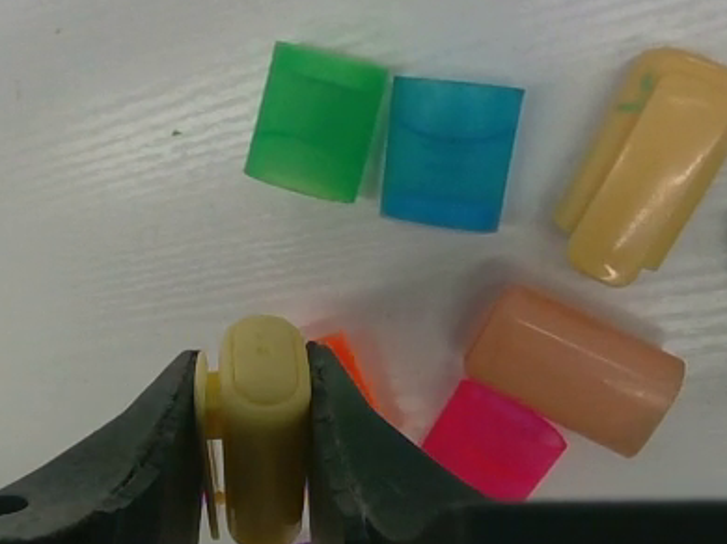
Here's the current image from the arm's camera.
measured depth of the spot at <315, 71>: 15.5 cm
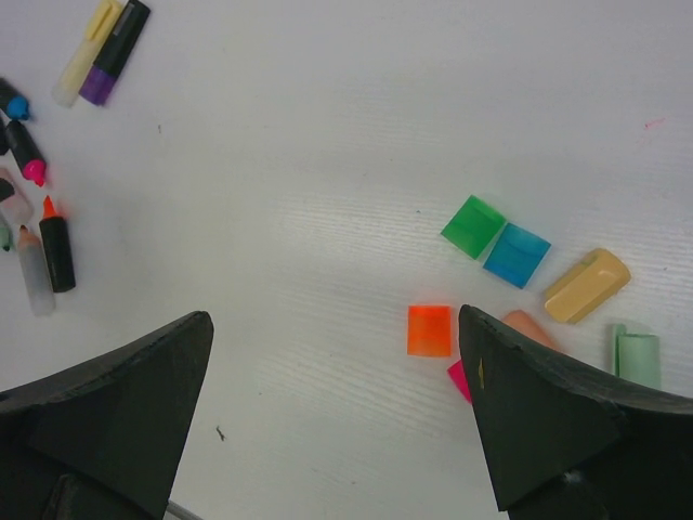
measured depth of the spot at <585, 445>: 6.9 cm
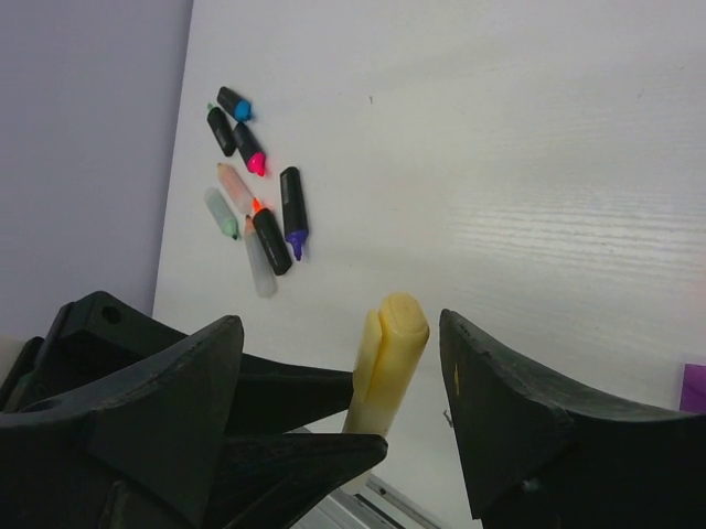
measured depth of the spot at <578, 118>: 24.8 cm
